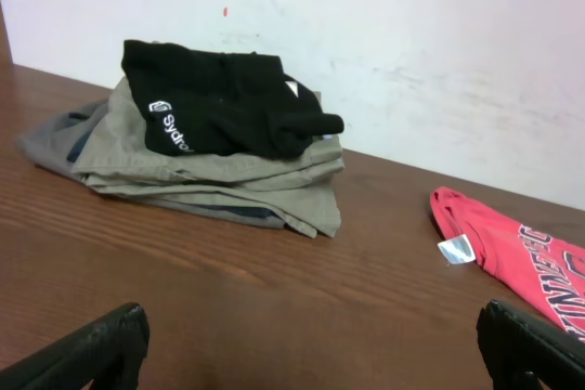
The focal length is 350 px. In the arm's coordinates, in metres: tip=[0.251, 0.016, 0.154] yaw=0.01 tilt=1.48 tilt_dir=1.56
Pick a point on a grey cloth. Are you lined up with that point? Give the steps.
Grey cloth: pixel (48, 145)
Spot straight below the gripper: below the picture
Gap right in the picture ~ -0.258 m
Gap up in the picture ~ 0.279 m
Picture right, in the arm's axes = (cos(yaw), sin(yaw)) = (cos(0.01), sin(0.01)) = (1.000, 0.010)
Picture up, in the arm's axes = (-sin(yaw), cos(yaw)) = (-0.010, 1.000)
Move = gap right * picture right + gap up * picture up = -0.258 * (1.000, 0.010) + 0.279 * (-0.010, 1.000) = (-0.261, 0.276) m
Target = tip + move = (0.251, 0.016) + (-0.261, 0.276) = (-0.010, 0.292) m
Distance to move = sqrt((-0.261)**2 + 0.276**2) = 0.380 m
Lined up (within 0.02 m)? 0.380 >= 0.02, so no
